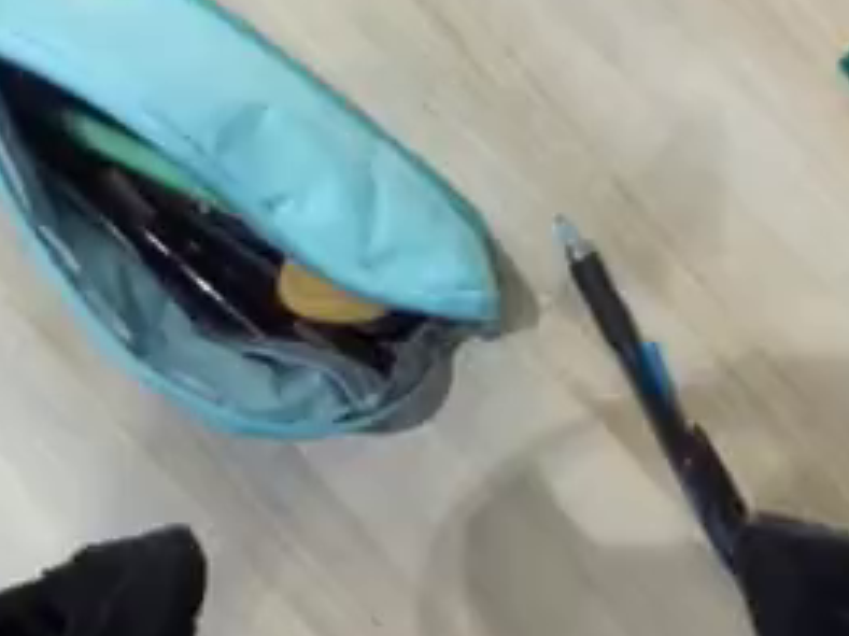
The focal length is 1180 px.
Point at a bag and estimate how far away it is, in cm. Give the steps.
Location: (279, 198)
Edges: (68, 294), (268, 45)
Span in pixels = sqrt((268 - 68)^2 + (294 - 45)^2) = 319 px
Actual span: about 10.7 cm
Distance = focal length * actual span / span in pixels = 1180 * 10.7 / 319 = 39.6 cm
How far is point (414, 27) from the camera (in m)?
0.434
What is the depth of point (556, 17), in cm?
42.5
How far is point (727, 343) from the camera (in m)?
0.426
